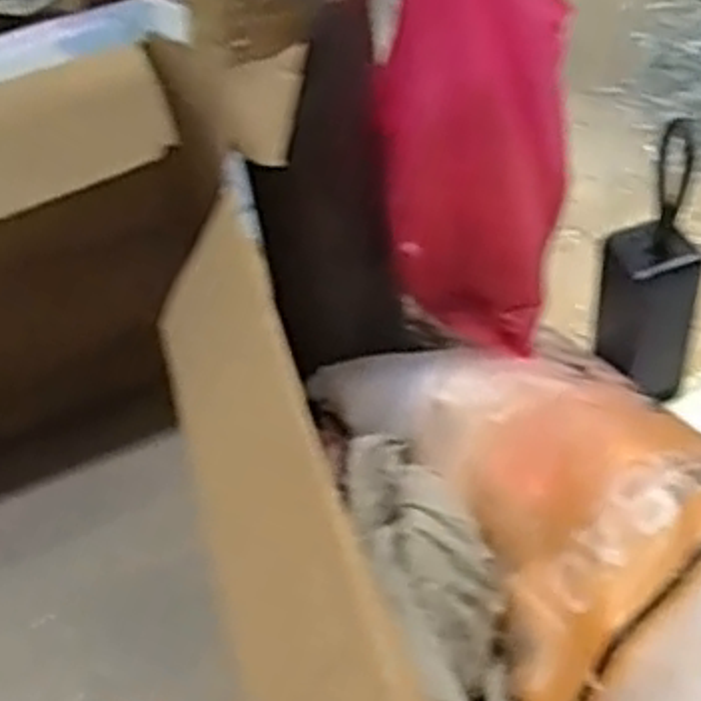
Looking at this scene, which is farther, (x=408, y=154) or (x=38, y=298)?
(x=38, y=298)

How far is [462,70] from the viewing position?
0.579 m

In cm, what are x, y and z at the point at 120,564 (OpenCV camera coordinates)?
(-14.0, 13.1, 70.8)

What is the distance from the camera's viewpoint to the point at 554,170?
65.6 cm

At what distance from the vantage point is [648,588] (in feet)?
1.757

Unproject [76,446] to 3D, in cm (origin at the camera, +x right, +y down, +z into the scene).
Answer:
(-18.5, 6.5, 78.2)

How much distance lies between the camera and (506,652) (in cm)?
59.1

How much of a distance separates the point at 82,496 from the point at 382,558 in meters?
0.263

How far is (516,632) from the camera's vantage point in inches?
23.27

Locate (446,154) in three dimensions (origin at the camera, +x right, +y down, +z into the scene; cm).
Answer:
(5.2, -10.5, 59.5)

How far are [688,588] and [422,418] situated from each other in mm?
194

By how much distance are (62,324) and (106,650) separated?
21.2 centimetres

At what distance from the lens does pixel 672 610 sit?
51.9cm

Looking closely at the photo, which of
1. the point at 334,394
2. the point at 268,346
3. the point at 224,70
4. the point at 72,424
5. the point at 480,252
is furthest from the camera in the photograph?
the point at 72,424

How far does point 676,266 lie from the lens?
683 mm

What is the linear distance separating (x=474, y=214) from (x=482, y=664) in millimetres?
241

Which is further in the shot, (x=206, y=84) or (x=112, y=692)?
(x=112, y=692)

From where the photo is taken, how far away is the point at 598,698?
537mm

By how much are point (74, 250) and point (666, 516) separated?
1.323ft

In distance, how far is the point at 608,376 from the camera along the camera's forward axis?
66.2cm

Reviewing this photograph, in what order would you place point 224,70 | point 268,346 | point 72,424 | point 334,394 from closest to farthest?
1. point 268,346
2. point 224,70
3. point 334,394
4. point 72,424

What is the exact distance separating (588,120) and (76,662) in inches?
24.56

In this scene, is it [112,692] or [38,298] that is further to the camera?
[38,298]
